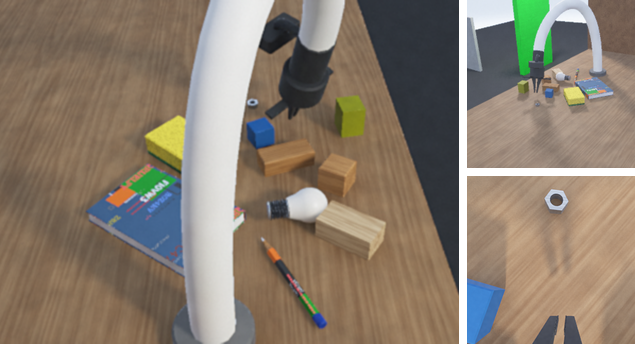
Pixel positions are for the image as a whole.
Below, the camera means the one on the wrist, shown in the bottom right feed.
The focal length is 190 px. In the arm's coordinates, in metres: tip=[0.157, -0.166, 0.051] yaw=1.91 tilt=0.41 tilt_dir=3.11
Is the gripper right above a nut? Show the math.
Nut: at (557, 196)
Spot straight below the gripper: (560, 313)
Error right in the image ≈ -0.004 m
Error up in the image ≈ 0.093 m
Image right, in the arm's axes = (cos(yaw), sin(yaw)) = (cos(1.91), sin(1.91)) = (-0.333, 0.943)
Image up, in the arm's axes = (-sin(yaw), cos(yaw)) = (-0.943, -0.333)
Move = error right × image right + error up × image up = -0.004 × (-0.333, 0.943) + 0.093 × (-0.943, -0.333) = (-0.086, -0.035) m
New position = tip + move = (0.157, -0.166) + (-0.086, -0.035) = (0.071, -0.201) m
Length of the move = √((-0.086)² + (-0.035)²) = 0.093 m
Lined up (within 0.02 m)? 0.093 ≥ 0.02, so no
